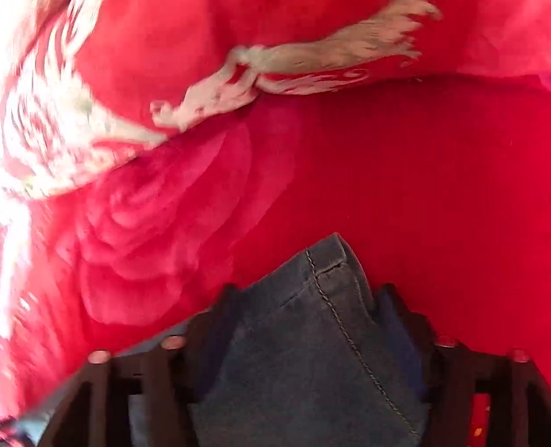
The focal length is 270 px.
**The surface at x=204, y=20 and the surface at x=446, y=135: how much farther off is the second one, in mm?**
32 mm

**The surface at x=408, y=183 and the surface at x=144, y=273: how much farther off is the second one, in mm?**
35 mm

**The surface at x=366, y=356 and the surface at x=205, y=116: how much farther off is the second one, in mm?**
61 mm

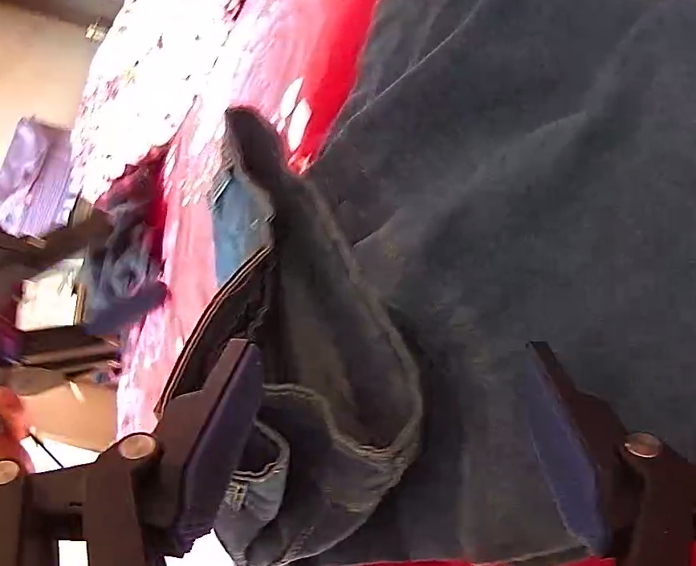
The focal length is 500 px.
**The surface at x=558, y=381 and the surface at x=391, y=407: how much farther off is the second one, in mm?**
59 mm

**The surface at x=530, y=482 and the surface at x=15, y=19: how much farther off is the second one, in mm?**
2114 mm

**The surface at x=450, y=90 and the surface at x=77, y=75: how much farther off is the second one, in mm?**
2193 mm

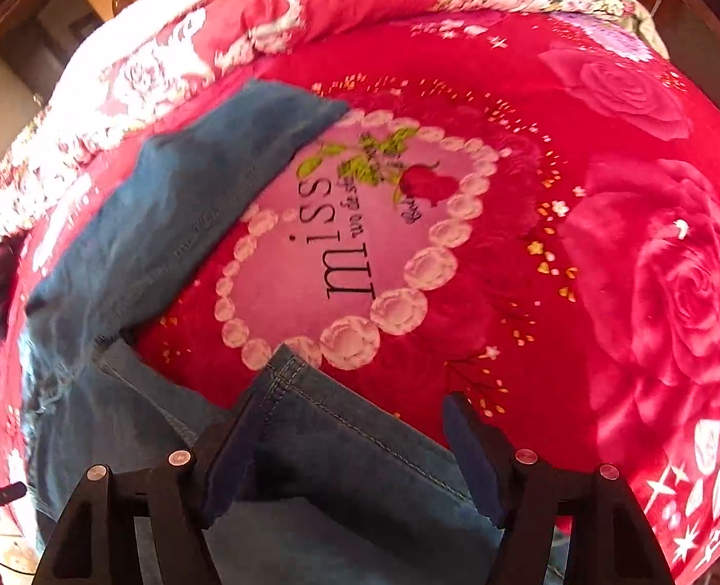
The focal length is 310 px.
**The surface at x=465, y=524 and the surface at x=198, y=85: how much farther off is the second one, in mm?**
270 mm

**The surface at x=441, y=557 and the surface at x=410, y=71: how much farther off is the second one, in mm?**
169 mm

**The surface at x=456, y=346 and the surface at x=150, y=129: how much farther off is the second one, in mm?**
234 mm

